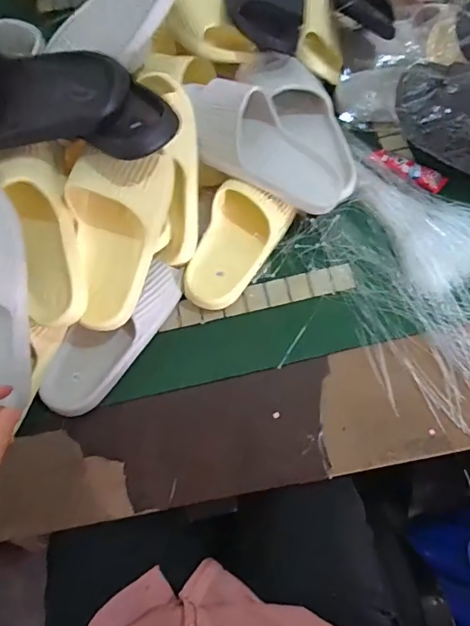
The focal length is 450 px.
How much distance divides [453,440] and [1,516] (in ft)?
1.800

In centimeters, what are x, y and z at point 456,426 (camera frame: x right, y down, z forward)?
(27.0, 13.8, 52.2)

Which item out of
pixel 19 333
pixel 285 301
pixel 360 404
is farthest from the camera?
pixel 285 301

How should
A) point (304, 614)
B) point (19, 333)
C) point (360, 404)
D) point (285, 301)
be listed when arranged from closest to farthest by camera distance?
1. point (304, 614)
2. point (19, 333)
3. point (360, 404)
4. point (285, 301)

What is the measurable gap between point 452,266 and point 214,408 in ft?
1.209

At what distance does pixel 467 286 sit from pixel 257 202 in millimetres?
305

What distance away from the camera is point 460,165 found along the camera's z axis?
59.9 cm

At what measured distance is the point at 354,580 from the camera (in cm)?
48.0

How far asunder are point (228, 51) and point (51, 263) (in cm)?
41.5

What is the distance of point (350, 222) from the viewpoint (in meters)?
0.635

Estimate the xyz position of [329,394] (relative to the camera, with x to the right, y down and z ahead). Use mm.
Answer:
(121, 103, 562)

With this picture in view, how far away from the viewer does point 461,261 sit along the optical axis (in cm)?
59.3

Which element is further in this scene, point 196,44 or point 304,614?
point 196,44

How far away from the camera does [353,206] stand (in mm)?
643

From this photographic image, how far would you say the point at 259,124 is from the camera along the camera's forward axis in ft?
2.051

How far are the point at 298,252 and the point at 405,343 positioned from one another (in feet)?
0.623

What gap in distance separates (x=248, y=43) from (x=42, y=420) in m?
0.604

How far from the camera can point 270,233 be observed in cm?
62.1

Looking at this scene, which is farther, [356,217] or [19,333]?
[356,217]

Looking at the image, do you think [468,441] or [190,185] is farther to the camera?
[190,185]

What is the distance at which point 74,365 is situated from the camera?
0.590m

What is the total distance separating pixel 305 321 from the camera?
605 millimetres

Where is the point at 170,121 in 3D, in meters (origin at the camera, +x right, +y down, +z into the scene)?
(-0.065, -0.200, 0.487)
